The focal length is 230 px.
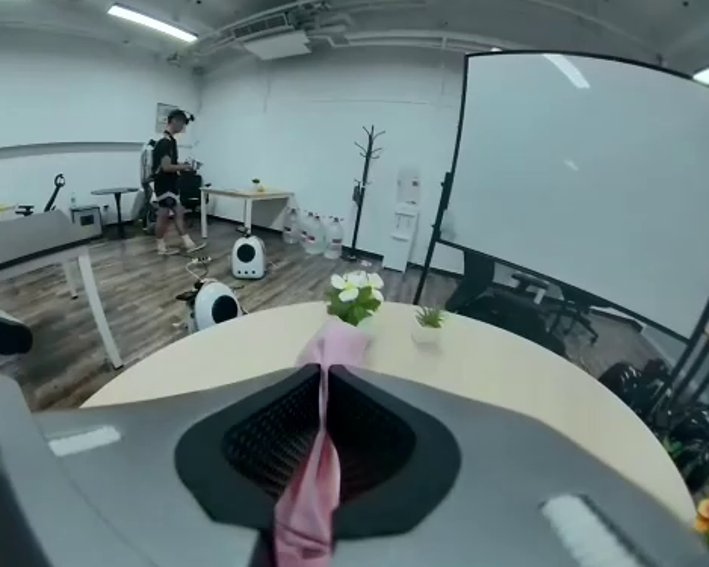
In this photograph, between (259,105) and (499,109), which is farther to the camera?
(259,105)

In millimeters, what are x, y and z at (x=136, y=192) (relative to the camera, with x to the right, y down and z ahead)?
(-3674, -1454, 2678)

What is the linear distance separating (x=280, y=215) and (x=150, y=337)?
2.686 m

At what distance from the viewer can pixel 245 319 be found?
44.4 centimetres

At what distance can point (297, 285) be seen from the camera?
2158 millimetres

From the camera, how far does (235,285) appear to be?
1.932m

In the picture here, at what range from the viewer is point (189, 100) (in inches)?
113.33

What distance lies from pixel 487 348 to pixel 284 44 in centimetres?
374.3

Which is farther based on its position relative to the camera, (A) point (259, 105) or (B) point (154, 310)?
(A) point (259, 105)

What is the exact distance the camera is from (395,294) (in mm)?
2325

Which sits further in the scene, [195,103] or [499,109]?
[195,103]

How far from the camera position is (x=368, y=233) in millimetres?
2978

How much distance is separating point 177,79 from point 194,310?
4.696 metres

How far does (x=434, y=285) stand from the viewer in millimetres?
2699

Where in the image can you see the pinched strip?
[310,510]

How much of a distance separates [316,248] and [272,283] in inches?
41.79

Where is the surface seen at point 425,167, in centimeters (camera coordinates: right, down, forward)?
(88.0, -136.8, 249.5)

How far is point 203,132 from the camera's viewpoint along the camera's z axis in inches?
128.13
